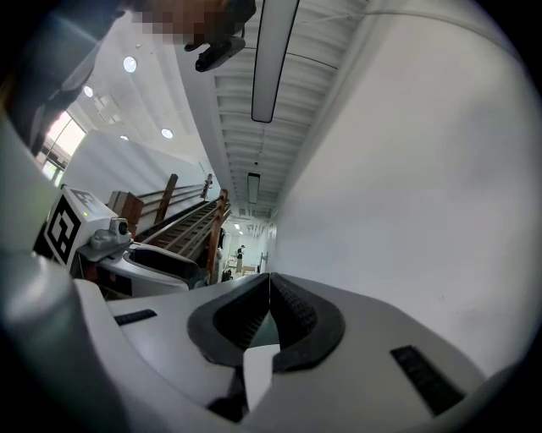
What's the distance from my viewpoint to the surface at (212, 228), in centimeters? 250.0 centimeters
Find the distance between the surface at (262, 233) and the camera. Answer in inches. 144.3 inches
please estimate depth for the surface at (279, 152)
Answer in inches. 71.2 inches
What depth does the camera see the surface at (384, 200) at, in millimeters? 402 millimeters
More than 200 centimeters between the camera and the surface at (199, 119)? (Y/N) N
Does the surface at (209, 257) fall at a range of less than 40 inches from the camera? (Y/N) N
